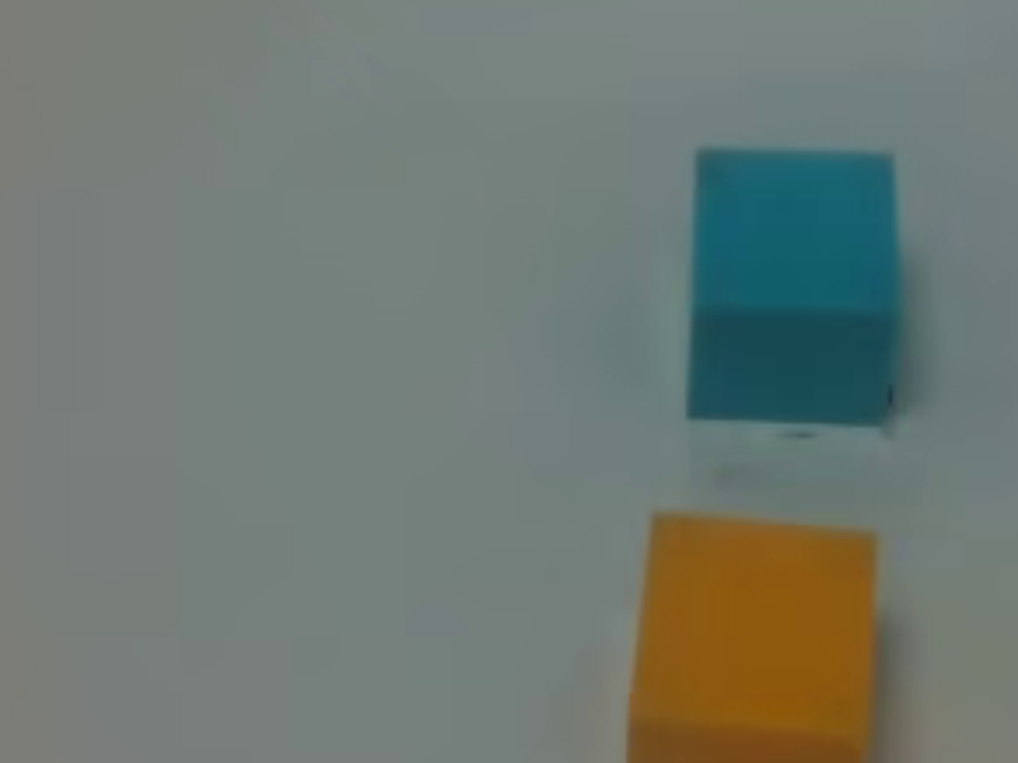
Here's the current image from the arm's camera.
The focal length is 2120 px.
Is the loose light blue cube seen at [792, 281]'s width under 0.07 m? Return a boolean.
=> True
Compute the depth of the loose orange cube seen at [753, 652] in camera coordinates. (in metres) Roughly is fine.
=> Around 0.36 m.
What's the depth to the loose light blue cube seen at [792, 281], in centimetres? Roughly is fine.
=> Around 41 cm.
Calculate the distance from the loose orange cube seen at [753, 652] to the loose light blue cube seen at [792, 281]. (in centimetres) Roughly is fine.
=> Around 8 cm.
